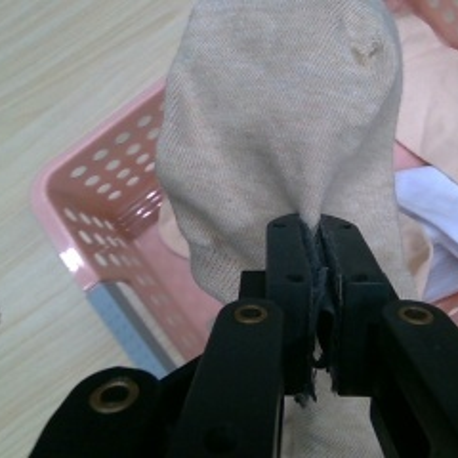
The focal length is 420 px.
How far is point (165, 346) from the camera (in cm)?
22.5
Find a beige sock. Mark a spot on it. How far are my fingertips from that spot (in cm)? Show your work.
Where the fingertips would meet: pixel (308, 256), depth ≈ 11.4 cm
Beige sock: pixel (285, 81), depth ≈ 11.6 cm
Ahead = object depth - fingertip depth = 11.6 - 11.4 = 0.2 cm
Right of the fingertips ≈ -0.6 cm
Down from the fingertips ≈ -4.9 cm
Distance = √(ahead² + right² + down²) = √(0.2² + (-0.6)² + (-4.9)²) = 4.9 cm
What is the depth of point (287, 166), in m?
0.118
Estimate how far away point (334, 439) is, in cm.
10.4
